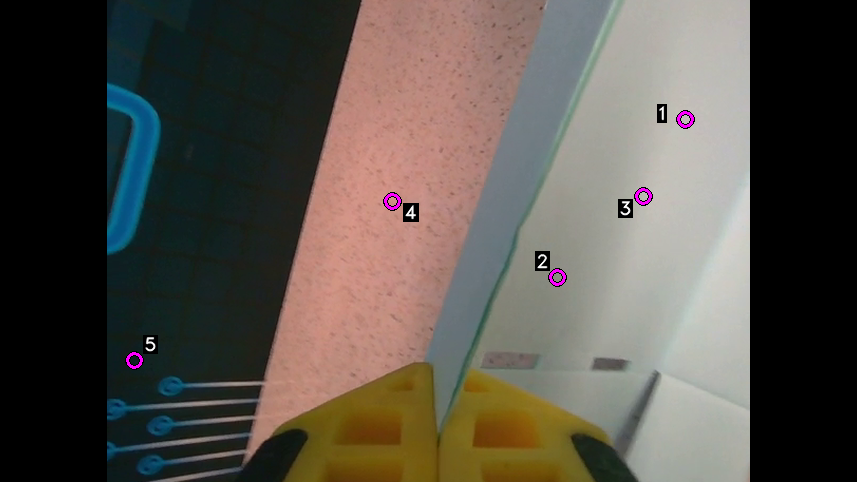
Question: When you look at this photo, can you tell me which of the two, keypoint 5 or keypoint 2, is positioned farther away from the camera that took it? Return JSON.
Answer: {"result": "keypoint 5"}

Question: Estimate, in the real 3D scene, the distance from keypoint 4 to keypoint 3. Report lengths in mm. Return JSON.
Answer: {"result_mm": 227}

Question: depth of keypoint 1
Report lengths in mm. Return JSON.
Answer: {"result_mm": 115}

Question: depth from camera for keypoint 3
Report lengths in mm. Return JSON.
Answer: {"result_mm": 115}

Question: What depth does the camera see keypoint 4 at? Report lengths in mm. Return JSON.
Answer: {"result_mm": 323}

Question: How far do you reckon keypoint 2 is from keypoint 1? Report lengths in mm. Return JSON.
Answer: {"result_mm": 59}

